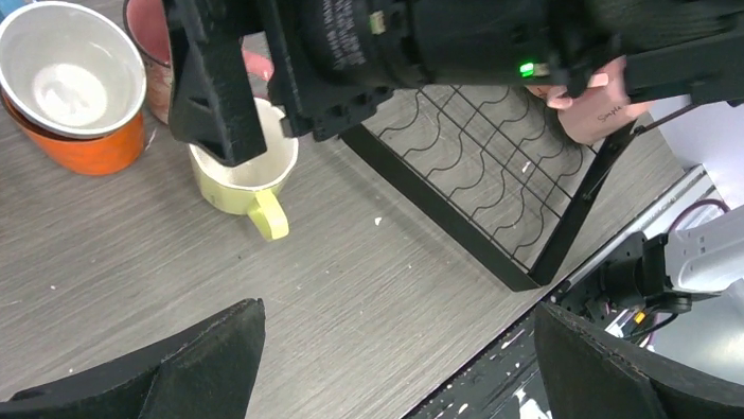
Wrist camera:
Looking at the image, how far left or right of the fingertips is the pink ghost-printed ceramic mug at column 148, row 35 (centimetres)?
19.7 cm left or so.
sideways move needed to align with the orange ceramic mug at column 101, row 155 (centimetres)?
From here, 25.1 cm left.
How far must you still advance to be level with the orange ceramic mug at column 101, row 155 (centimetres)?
Approx. 22.3 cm.
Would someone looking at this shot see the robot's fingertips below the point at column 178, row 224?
Yes.
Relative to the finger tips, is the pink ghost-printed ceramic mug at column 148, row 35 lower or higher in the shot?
In the shot, the pink ghost-printed ceramic mug at column 148, row 35 appears higher than the finger tips.
